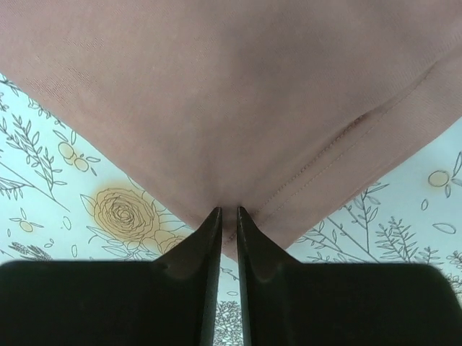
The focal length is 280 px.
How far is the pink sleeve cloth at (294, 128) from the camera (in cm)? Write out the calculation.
Actual size ≈ 17.0 cm
Opposite edges: (73, 128), (447, 128)
Size in the image = 447 − 73 = 374 px
Depth = focal length × actual size / size in the image = 280 × 17.0 / 374 = 12.7 cm
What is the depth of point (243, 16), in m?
0.10
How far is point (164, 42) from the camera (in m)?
0.12
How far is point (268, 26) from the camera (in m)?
0.11
